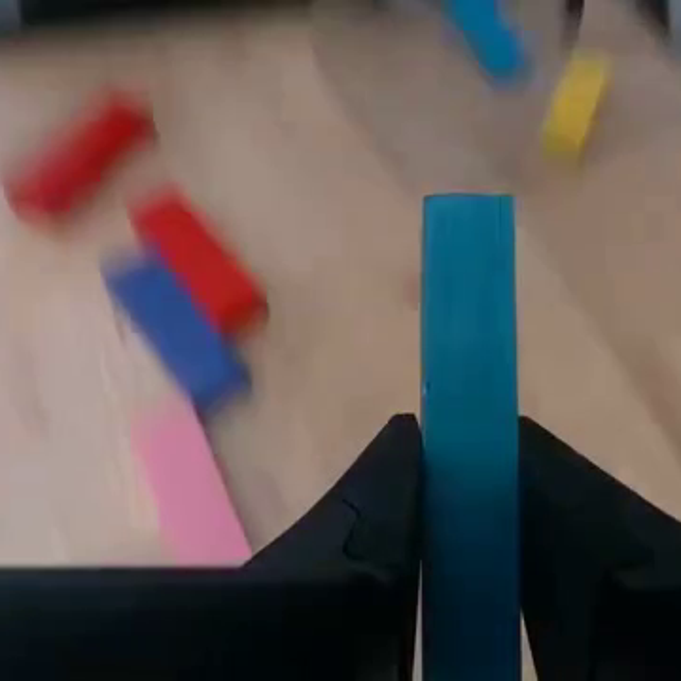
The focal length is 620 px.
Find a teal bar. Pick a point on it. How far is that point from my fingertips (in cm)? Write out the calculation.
Where the fingertips would meet: pixel (464, 453), depth ≈ 11.0 cm
Teal bar: pixel (468, 309), depth ≈ 9.1 cm
Ahead = object depth - fingertip depth = 9.1 - 11.0 = -1.9 cm
Right of the fingertips ≈ -0.1 cm
Down from the fingertips ≈ -2.5 cm
Total distance = √(ahead² + right² + down²) = √((-1.9)² + (-0.1)² + (-2.5)²) = 3.1 cm
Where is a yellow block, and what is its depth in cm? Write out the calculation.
Pixel: (581, 87)
Edge pixels: (552, 96), (594, 113)
Size in pixels = √((594 - 552)² + (113 - 96)²) = 45 px
Actual size ≈ 2.6 cm
Distance = focal length · actual size / size in pixels = 620 · 2.6 / 45 = 35.8 cm
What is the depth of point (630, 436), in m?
0.264
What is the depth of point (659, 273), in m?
0.313
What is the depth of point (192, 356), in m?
0.239
